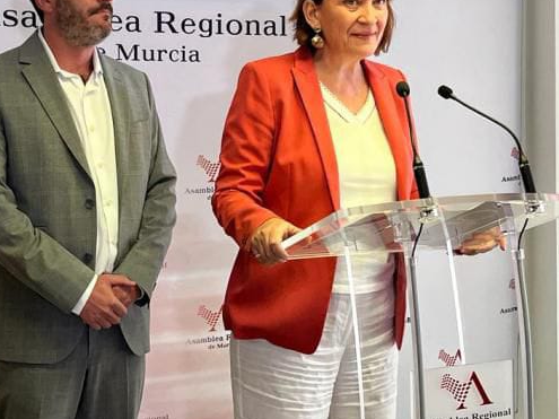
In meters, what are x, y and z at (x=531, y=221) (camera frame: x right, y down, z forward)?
(0.47, 0.02, 1.68)

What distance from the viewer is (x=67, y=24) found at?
2.27 metres

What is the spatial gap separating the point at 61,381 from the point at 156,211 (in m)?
0.48

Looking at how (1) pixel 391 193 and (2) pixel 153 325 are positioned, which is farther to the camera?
(2) pixel 153 325

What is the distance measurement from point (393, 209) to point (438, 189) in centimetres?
205

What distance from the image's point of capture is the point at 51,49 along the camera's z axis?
2267 millimetres

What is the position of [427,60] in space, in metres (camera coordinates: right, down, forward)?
(0.55, -0.56, 3.36)

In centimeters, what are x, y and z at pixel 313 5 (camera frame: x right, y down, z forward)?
(8, -50, 215)

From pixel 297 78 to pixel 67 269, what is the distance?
70 centimetres

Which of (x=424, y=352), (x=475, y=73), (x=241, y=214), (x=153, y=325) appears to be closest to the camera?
(x=424, y=352)

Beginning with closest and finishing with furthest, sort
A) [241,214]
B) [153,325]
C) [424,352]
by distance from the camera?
[424,352] < [241,214] < [153,325]

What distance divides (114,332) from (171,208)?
352 millimetres

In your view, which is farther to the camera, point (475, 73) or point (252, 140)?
point (475, 73)

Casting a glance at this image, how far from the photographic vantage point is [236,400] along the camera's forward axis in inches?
82.8

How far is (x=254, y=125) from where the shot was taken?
2.03 metres

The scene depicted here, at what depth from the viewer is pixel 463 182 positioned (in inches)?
136

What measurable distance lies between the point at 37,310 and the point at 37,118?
47 centimetres

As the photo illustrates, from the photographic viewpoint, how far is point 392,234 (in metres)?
1.63

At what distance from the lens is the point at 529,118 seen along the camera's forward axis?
3594mm

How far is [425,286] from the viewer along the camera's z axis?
1.69 meters

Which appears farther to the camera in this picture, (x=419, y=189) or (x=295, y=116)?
(x=295, y=116)

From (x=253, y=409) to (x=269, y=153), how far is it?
1.92ft

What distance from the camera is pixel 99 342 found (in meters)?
2.19
